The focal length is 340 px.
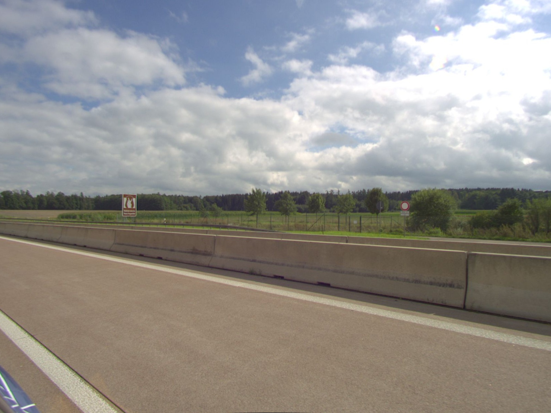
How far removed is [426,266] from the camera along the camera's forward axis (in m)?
5.58

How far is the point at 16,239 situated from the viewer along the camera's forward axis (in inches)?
830

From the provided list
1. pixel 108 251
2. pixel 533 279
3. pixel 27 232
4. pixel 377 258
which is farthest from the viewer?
pixel 27 232

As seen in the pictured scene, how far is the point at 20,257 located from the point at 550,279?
14.3m

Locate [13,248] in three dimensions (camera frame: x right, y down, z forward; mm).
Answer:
(-11297, 1771, 14771)

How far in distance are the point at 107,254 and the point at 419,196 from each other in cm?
6028

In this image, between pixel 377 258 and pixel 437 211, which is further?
pixel 437 211

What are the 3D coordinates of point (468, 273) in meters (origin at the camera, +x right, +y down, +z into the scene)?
(2.88, 0.97, 5.17)

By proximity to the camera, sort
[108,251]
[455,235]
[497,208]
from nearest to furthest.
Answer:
[108,251] → [455,235] → [497,208]

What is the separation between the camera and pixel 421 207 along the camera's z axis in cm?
6031

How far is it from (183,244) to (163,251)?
106 centimetres

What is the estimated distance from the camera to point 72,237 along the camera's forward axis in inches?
628

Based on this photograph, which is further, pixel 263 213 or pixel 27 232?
pixel 263 213

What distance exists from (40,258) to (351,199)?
209 feet

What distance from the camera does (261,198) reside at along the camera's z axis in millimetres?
73408

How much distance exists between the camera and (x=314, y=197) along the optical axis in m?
72.2

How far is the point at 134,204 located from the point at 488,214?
6063 centimetres

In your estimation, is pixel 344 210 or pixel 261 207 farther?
pixel 261 207

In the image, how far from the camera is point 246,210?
73.5 metres

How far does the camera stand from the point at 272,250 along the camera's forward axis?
7.72m

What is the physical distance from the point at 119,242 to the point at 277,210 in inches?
2417

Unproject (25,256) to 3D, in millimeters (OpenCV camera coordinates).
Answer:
(-8671, 1692, 11874)

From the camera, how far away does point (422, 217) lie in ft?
203
